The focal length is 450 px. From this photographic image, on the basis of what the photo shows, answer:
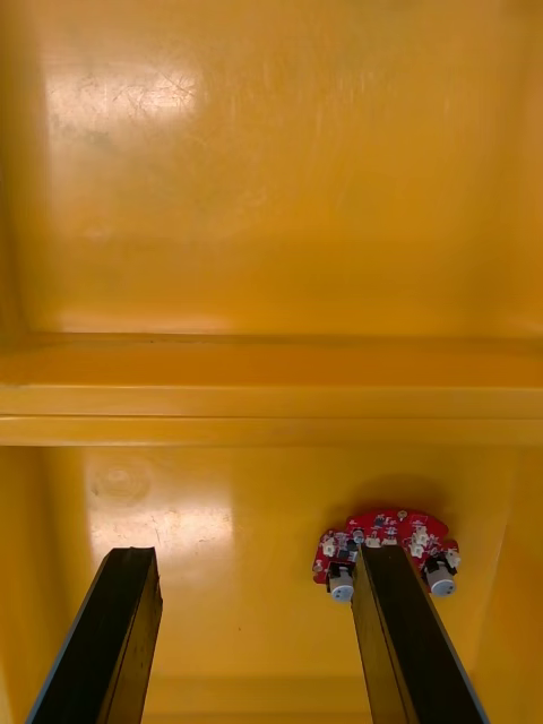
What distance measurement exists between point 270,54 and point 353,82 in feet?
0.138

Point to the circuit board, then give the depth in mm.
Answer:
(390, 534), 277 mm

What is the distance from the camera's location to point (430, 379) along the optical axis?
0.659 ft

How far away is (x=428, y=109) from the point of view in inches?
8.63

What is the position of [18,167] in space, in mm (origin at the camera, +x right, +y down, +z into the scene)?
(-123, -93, 224)

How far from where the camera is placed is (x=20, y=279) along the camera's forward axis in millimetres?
241

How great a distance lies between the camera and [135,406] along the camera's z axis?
19.3cm

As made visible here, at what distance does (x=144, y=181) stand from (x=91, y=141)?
0.104 feet

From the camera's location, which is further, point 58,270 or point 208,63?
point 58,270

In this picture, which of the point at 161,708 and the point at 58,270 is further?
the point at 161,708

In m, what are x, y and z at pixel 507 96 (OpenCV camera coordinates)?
(0.123, -0.126, 0.218)

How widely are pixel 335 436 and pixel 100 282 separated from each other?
149 mm

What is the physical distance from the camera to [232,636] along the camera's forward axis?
0.317m

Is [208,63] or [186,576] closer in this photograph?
[208,63]

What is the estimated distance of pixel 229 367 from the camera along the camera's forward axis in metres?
0.213

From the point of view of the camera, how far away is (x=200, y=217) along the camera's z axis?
0.233m

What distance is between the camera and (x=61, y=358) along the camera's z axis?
0.219 m

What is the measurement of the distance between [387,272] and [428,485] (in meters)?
0.140
